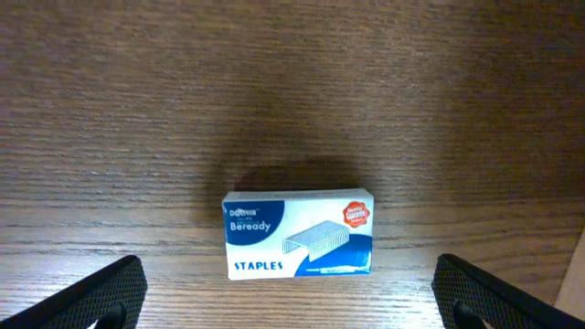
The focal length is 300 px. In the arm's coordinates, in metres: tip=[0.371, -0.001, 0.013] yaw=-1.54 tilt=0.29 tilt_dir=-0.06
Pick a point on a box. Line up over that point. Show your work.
Box: at (299, 232)
Where the gripper would land: (290, 257)
Gap right in the picture ≈ 0.003 m
Gap up in the picture ≈ 0.010 m
Picture right, in the arm's axes = (cos(yaw), sin(yaw)) = (cos(-1.54), sin(-1.54)) = (0.031, -1.000)
Picture up, in the arm's axes = (-sin(yaw), cos(yaw)) = (1.000, 0.031)
Move = gap right * picture right + gap up * picture up = 0.003 * (0.031, -1.000) + 0.010 * (1.000, 0.031) = (0.010, -0.003) m
New position = tip + move = (0.371, -0.001) + (0.010, -0.003) = (0.381, -0.004) m
Length of the move = sqrt(0.010^2 + (-0.003)^2) = 0.010 m
Already lined up (within 0.02 m)? 0.010 < 0.02, so yes
